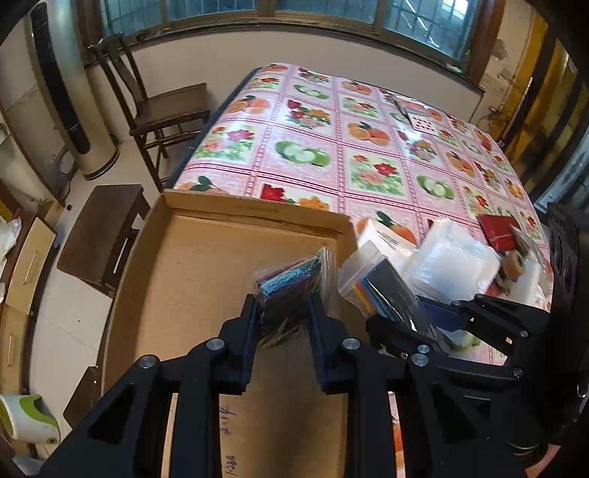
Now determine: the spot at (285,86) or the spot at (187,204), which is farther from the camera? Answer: The spot at (285,86)
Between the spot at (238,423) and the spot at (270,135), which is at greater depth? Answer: The spot at (270,135)
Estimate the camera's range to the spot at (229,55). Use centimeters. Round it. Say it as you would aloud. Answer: Ninety-seven centimetres
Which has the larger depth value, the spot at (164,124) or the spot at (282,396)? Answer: The spot at (164,124)
